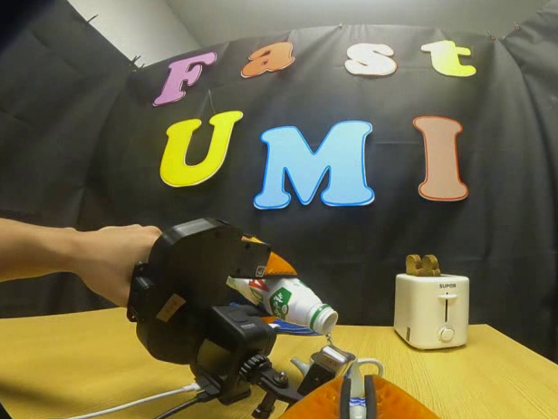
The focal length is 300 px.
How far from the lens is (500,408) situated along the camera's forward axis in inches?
6.54

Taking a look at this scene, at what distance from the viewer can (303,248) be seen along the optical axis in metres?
0.80

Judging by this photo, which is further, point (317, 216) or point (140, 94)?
point (140, 94)

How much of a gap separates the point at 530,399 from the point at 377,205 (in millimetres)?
662

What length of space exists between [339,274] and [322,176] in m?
0.32

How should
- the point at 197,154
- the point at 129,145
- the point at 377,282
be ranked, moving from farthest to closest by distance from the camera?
the point at 129,145, the point at 197,154, the point at 377,282

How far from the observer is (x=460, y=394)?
231 millimetres

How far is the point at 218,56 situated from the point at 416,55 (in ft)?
2.80

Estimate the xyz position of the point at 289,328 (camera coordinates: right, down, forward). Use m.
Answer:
(0.015, 0.317, 0.632)

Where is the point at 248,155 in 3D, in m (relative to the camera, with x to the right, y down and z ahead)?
(-0.103, -0.198, 0.924)

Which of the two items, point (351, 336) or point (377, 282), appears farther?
point (377, 282)

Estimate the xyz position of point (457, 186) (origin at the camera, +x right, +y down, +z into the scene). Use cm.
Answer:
(50.7, -9.4, 71.8)

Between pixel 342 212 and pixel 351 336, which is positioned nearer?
pixel 351 336

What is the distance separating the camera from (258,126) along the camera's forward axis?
0.95 m

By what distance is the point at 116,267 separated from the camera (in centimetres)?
19.4

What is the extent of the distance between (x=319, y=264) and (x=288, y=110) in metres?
0.59

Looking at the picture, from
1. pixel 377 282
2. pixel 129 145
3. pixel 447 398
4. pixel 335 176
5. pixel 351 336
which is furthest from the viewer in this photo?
pixel 129 145

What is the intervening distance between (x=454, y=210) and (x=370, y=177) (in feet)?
0.87

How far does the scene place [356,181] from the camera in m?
0.80

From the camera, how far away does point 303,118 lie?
0.92 meters

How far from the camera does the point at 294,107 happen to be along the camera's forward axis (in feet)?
3.10

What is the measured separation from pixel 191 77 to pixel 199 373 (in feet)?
4.31

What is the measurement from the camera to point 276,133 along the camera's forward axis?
3.026 ft
